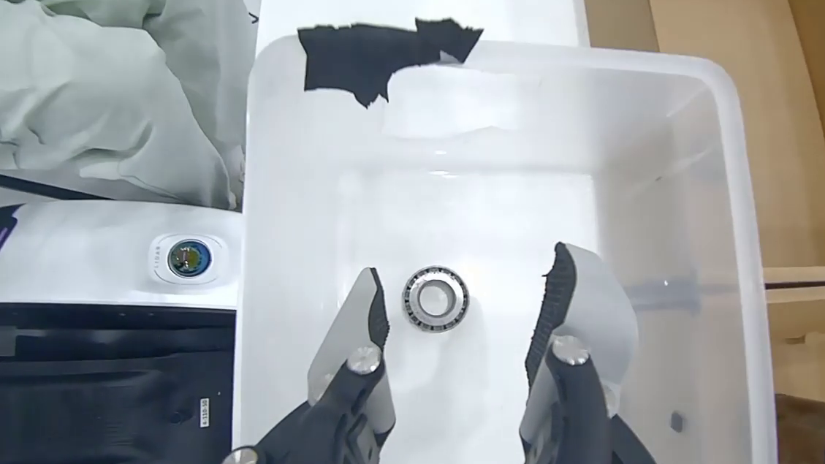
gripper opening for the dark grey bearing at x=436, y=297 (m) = 0.038
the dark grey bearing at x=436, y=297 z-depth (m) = 0.212
